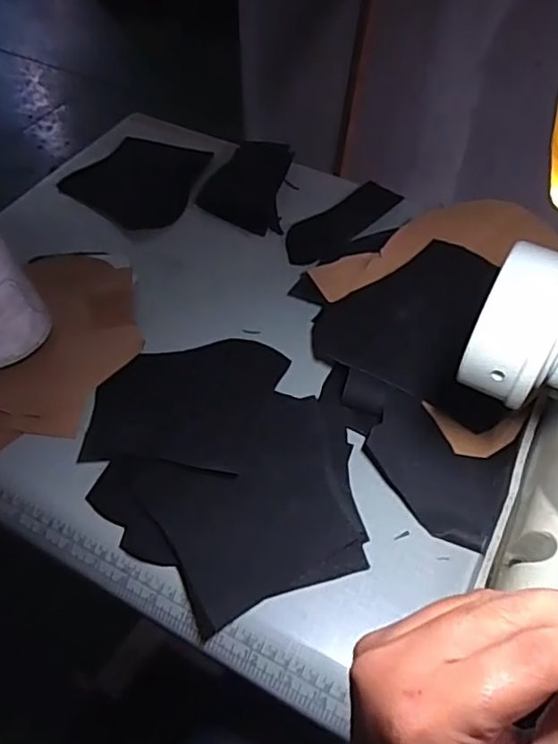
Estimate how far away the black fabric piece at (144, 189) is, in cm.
68.9
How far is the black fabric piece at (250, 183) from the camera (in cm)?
66.9
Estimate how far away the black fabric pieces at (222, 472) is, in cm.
45.5
